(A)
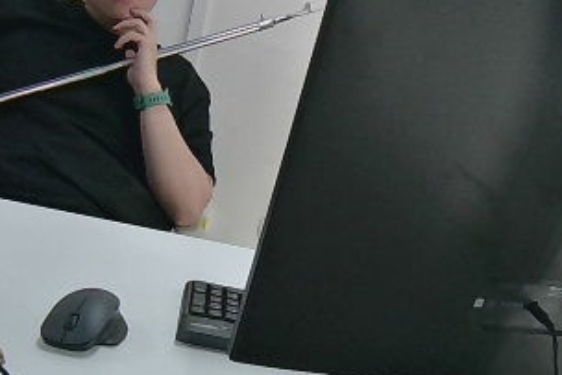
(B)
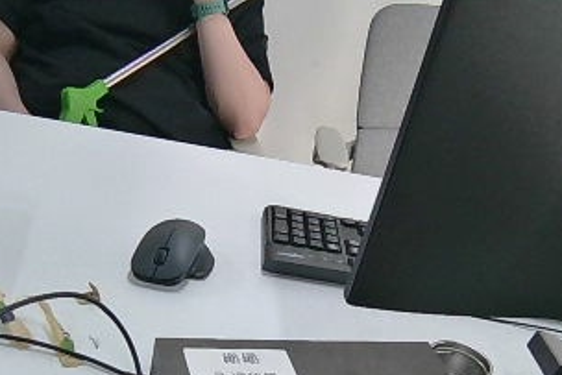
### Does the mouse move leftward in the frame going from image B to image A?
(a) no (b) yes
(b) yes

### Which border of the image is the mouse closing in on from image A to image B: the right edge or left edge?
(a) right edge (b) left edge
(a) right edge

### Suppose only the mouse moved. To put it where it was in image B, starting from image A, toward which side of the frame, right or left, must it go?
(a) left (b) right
(b) right

